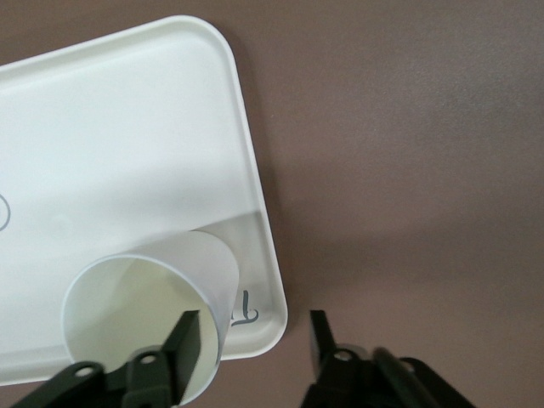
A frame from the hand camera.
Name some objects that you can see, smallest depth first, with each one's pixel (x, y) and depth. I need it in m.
- white cup: [119, 305]; 0.182 m
- white tray: [112, 144]; 0.218 m

